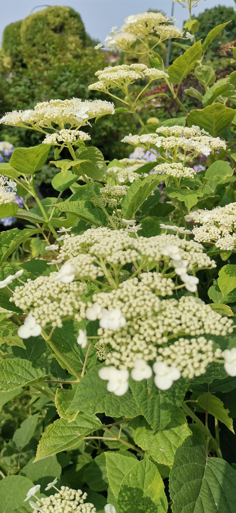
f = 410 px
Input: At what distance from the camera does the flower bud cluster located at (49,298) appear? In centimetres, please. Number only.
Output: 31
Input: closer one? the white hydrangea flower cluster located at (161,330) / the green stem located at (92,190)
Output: white hydrangea flower cluster
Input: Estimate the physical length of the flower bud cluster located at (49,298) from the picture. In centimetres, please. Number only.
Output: 5
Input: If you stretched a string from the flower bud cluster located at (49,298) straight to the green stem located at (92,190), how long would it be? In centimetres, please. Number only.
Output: 17
